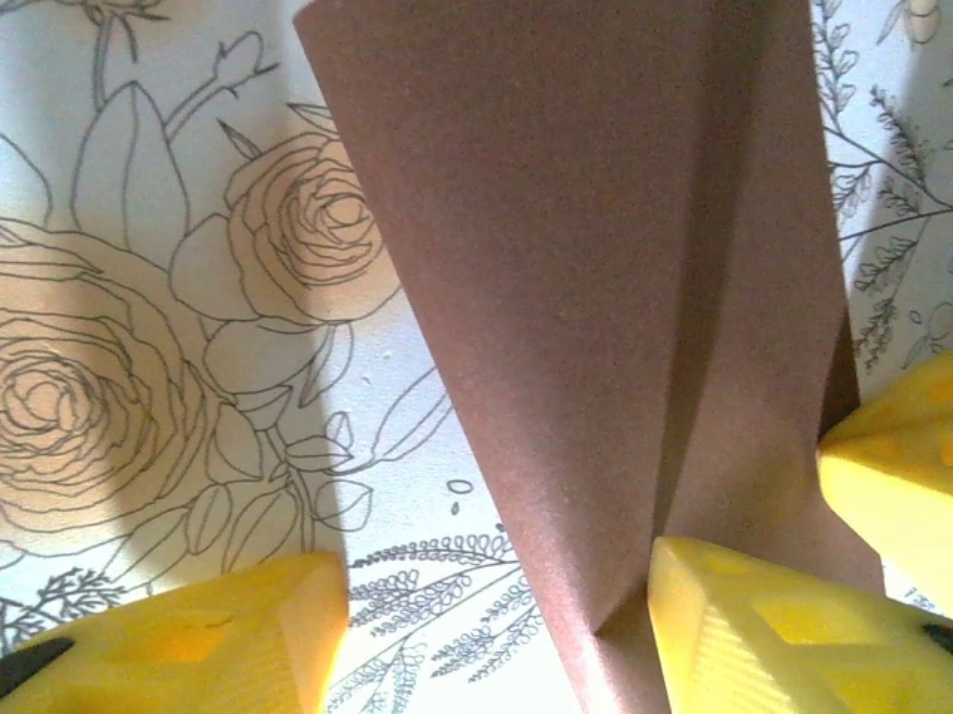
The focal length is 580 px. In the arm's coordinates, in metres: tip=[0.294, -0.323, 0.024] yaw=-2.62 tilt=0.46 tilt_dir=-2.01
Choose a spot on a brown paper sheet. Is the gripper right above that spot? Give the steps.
Brown paper sheet: at (593, 177)
Spot straight below the gripper: (474, 546)
Error right in the image ≈ 0.017 m
Error up in the image ≈ 0.062 m
Image right, in the arm's axes = (cos(yaw), sin(yaw)) = (cos(-2.62), sin(-2.62)) = (-0.867, -0.498)
Image up, in the arm's axes = (-sin(yaw), cos(yaw)) = (0.498, -0.867)
Move = error right · image right + error up · image up = 0.017 · (-0.867, -0.498) + 0.062 · (0.498, -0.867) = (0.016, -0.062) m
New position = tip + move = (0.294, -0.323) + (0.016, -0.062) = (0.310, -0.385) m
Distance to move = √(0.016² + (-0.062)²) = 0.064 m
Lined up (within 0.02 m)? 0.064 ≥ 0.02, so no
